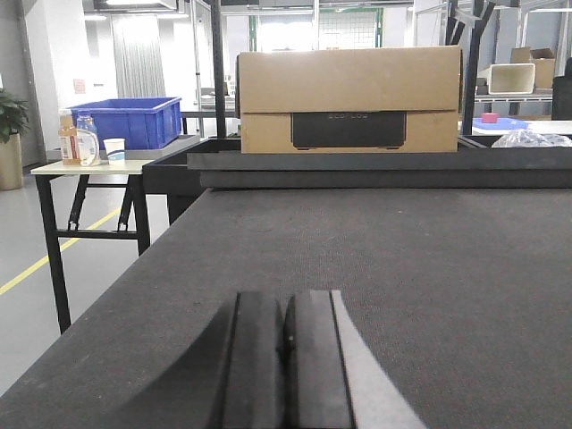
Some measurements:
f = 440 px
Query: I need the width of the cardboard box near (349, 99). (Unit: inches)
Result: Maybe 8.5 in.
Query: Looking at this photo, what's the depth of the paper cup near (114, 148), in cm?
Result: Looks like 145.9 cm.
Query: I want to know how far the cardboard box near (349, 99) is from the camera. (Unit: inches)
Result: The cardboard box near (349, 99) sits about 37.3 in away.
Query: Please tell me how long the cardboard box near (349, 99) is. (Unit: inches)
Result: Roughly 19.0 in at its longest.
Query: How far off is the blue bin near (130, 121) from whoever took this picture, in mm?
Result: It's about 1537 mm away.
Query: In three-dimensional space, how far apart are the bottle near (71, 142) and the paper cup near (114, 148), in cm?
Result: Best guess: 19.6 cm.
